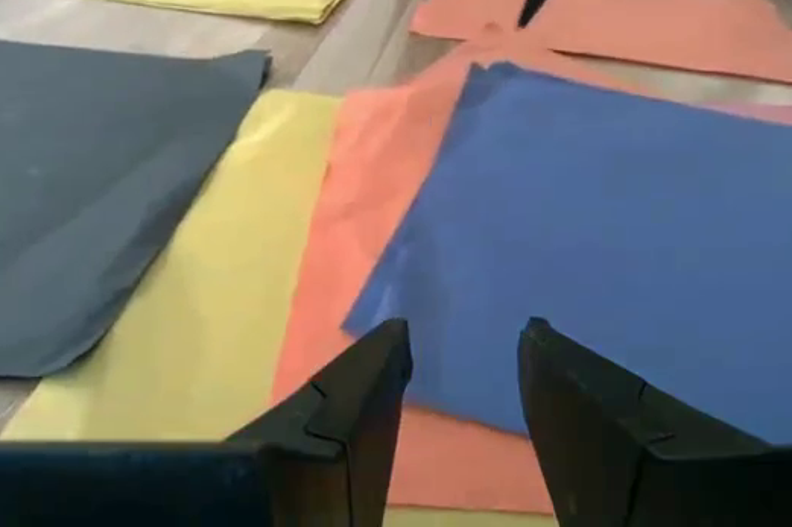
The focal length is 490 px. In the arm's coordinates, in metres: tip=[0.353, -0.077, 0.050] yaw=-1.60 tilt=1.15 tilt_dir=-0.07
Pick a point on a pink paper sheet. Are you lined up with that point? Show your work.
Pink paper sheet: at (465, 467)
Going straight down, the gripper lands at: (430, 456)
Offset right in the image ≈ 0.011 m
Offset up in the image ≈ -0.003 m
Image right, in the arm's axes = (cos(yaw), sin(yaw)) = (cos(-1.60), sin(-1.60)) = (-0.029, -1.000)
Image up, in the arm's axes = (-sin(yaw), cos(yaw)) = (1.000, -0.029)
Move = offset right × image right + offset up × image up = 0.011 × (-0.029, -1.000) + (-0.003) × (1.000, -0.029) = (-0.003, -0.011) m
Target = tip + move = (0.353, -0.077) + (-0.003, -0.011) = (0.350, -0.088) m
Distance to move = √((-0.003)² + (-0.011)²) = 0.011 m
Lined up (within 0.02 m)? 0.011 < 0.02, so yes
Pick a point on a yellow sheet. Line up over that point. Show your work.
Yellow sheet: at (172, 381)
Going straight down, the gripper lands at: (430, 456)
Offset right in the image ≈ -0.086 m
Offset up in the image ≈ 0.023 m
Image right, in the arm's axes = (cos(yaw), sin(yaw)) = (cos(-1.60), sin(-1.60)) = (-0.029, -1.000)
Image up, in the arm's axes = (-sin(yaw), cos(yaw)) = (1.000, -0.029)
Move = offset right × image right + offset up × image up = -0.086 × (-0.029, -1.000) + 0.023 × (1.000, -0.029) = (0.025, 0.085) m
Target = tip + move = (0.353, -0.077) + (0.025, 0.085) = (0.378, 0.008) m
Distance to move = √(0.025² + 0.085²) = 0.089 m
Already lined up (within 0.02 m)? 0.089 ≥ 0.02, so no
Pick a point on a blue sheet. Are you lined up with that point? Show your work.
Blue sheet: at (666, 224)
Going straight down, the gripper lands at: (430, 456)
Offset right in the image ≈ 0.113 m
Offset up in the image ≈ 0.109 m
Image right, in the arm's axes = (cos(yaw), sin(yaw)) = (cos(-1.60), sin(-1.60)) = (-0.029, -1.000)
Image up, in the arm's axes = (-sin(yaw), cos(yaw)) = (1.000, -0.029)
Move = offset right × image right + offset up × image up = 0.113 × (-0.029, -1.000) + 0.109 × (1.000, -0.029) = (0.106, -0.116) m
Target = tip + move = (0.353, -0.077) + (0.106, -0.116) = (0.459, -0.193) m
Distance to move = √(0.106² + (-0.116)²) = 0.157 m
Lined up (within 0.02 m)? 0.157 ≥ 0.02, so no
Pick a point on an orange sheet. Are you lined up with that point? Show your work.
Orange sheet: at (689, 25)
Going straight down, the gripper lands at: (430, 456)
Offset right in the image ≈ 0.218 m
Offset up in the image ≈ 0.349 m
Image right, in the arm's axes = (cos(yaw), sin(yaw)) = (cos(-1.60), sin(-1.60)) = (-0.029, -1.000)
Image up, in the arm's axes = (-sin(yaw), cos(yaw)) = (1.000, -0.029)
Move = offset right × image right + offset up × image up = 0.218 × (-0.029, -1.000) + 0.349 × (1.000, -0.029) = (0.343, -0.228) m
Target = tip + move = (0.353, -0.077) + (0.343, -0.228) = (0.696, -0.305) m
Distance to move = √(0.343² + (-0.228)²) = 0.412 m
Lined up (within 0.02 m)? 0.412 ≥ 0.02, so no
